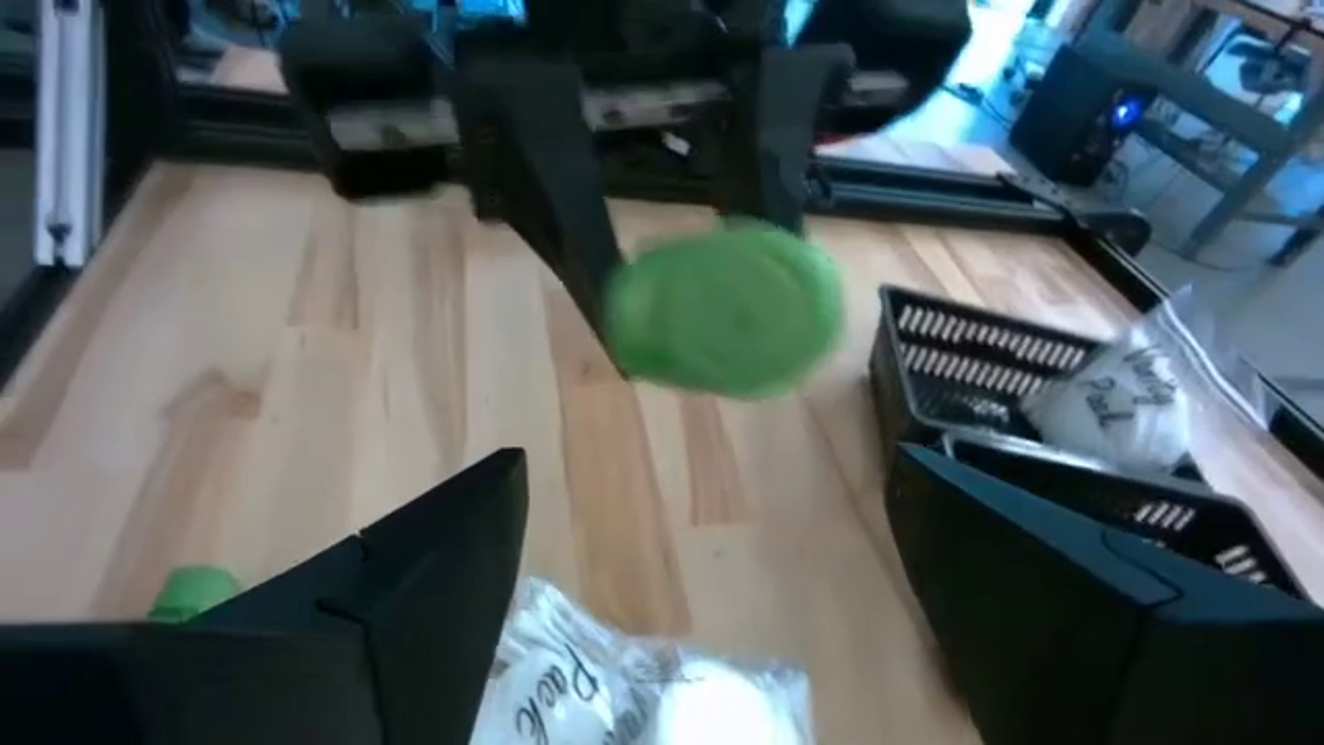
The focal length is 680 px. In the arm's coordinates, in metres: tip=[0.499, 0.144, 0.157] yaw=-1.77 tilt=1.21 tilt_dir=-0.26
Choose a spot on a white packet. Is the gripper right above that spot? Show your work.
White packet: pixel (590, 686)
Going straight down, the gripper lands at: (724, 482)
Gap right in the image ≈ -0.011 m
Gap up in the image ≈ 0.024 m, ignoring height (the point only appears below the landing spot because of the viewpoint)
Image right, in the arm's axes = (cos(yaw), sin(yaw)) = (cos(-1.77), sin(-1.77)) = (-0.198, -0.980)
Image up, in the arm's axes = (-sin(yaw), cos(yaw)) = (0.980, -0.198)
Move = gap right × image right + gap up × image up = -0.011 × (-0.198, -0.980) + 0.024 × (0.980, -0.198) = (0.026, 0.006) m
Goal = tip + move = (0.499, 0.144) + (0.026, 0.006) = (0.525, 0.150) m
Length of the move = √(0.026² + 0.006²) = 0.027 m
Lined up (within 0.02 m)? 0.027 ≥ 0.02, so no
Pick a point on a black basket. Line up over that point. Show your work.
Black basket: pixel (1161, 508)
Going straight down, the gripper lands at: (724, 482)
Gap right in the image ≈ 0.251 m
Gap up in the image ≈ 0.124 m, ignoring height (the point only appears below the landing spot because of the viewpoint)
Image right, in the arm's axes = (cos(yaw), sin(yaw)) = (cos(-1.77), sin(-1.77)) = (-0.198, -0.980)
Image up, in the arm's axes = (-sin(yaw), cos(yaw)) = (0.980, -0.198)
Move = gap right × image right + gap up × image up = 0.251 × (-0.198, -0.980) + 0.124 × (0.980, -0.198) = (0.072, -0.271) m
Goal = tip + move = (0.499, 0.144) + (0.072, -0.271) = (0.571, -0.127) m
Length of the move = √(0.072² + (-0.271)²) = 0.280 m
Lined up already (within 0.02 m)? 0.280 ≥ 0.02, so no
